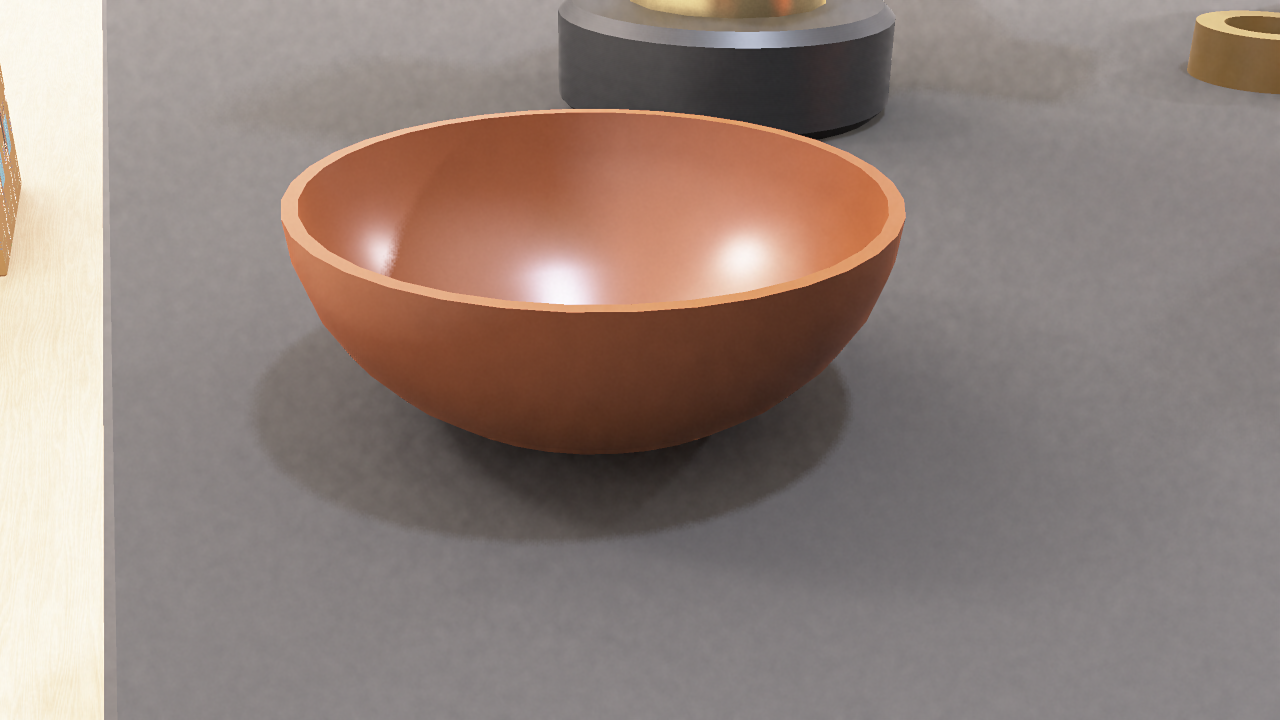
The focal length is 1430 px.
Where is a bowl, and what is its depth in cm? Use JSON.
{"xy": [593, 244], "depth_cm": 31.7}
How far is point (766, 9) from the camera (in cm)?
44.2
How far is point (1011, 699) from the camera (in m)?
0.199
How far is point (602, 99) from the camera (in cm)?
44.5
